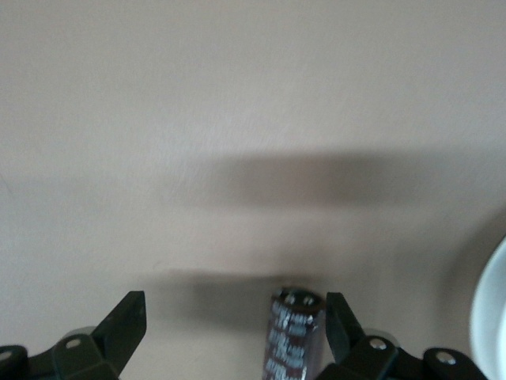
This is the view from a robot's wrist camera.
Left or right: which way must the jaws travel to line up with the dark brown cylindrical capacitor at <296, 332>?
Right
